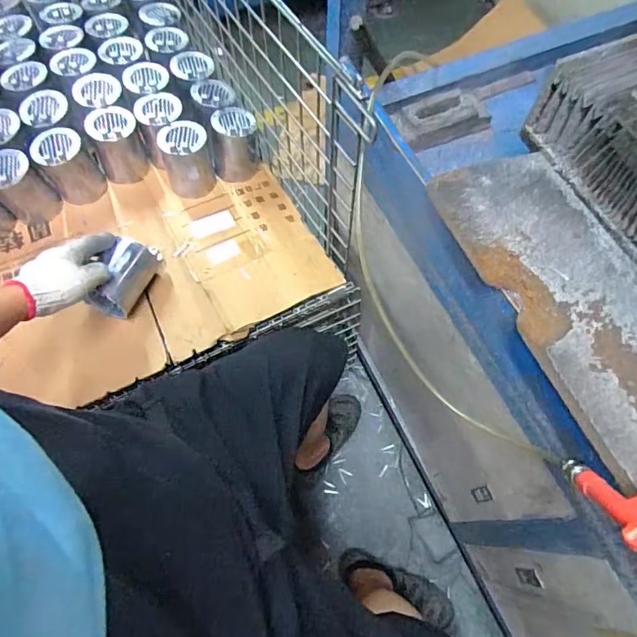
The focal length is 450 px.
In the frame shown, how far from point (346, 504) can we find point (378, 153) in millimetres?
890

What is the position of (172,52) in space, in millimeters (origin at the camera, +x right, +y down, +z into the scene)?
(-305, -554, 937)

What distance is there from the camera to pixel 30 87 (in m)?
0.871

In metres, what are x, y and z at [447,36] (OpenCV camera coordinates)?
(0.572, -1.252, 1.998)

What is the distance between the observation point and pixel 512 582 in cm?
80.8

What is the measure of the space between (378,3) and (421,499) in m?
2.003

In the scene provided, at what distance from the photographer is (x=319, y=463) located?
111.4cm

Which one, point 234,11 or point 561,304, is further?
point 234,11

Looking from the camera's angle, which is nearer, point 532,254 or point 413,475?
point 532,254

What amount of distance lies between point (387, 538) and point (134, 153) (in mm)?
1036

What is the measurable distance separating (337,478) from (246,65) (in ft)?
3.211

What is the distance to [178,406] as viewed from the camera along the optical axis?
0.587 m

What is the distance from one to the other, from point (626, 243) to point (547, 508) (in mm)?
341

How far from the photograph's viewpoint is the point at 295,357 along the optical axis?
0.719m

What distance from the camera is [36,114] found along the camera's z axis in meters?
0.842

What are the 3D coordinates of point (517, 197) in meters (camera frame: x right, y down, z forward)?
(0.236, -0.143, 0.534)

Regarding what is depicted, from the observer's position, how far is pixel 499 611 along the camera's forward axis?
3.021 feet

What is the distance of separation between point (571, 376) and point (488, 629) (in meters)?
0.959

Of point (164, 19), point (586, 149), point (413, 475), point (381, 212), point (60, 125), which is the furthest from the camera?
point (413, 475)

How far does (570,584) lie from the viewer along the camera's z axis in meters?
0.599

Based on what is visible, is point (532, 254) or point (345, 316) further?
point (345, 316)

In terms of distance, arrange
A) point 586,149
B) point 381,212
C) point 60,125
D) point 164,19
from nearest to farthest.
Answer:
point 586,149, point 381,212, point 60,125, point 164,19

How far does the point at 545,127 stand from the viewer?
56.7 centimetres
